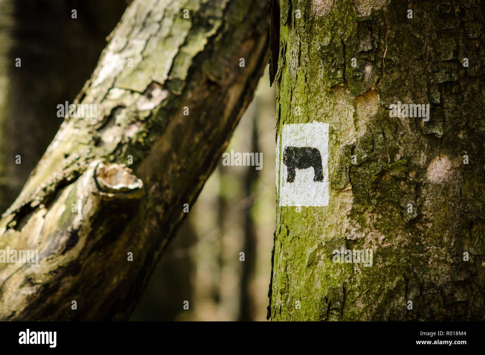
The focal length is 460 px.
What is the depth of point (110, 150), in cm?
108.7
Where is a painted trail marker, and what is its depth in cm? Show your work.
Position in the image: (303, 164)
Opposite edges: (302, 205), (304, 123)
Span in pixels = √((304 − 302)² + (205 − 123)²) = 82 px
Real span ≈ 13.5 cm
Distance from the camera = focal length × real span ÷ span in pixels = 460 × 13.5 ÷ 82 = 75.7 cm
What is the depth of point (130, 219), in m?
1.05
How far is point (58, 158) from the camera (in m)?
1.11
